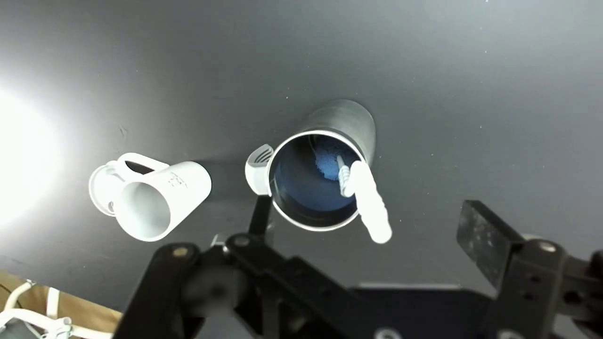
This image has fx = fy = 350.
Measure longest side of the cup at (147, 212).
Around 14.0cm long.
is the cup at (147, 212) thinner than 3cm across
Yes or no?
No
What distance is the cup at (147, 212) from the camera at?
It's 49.1cm away.
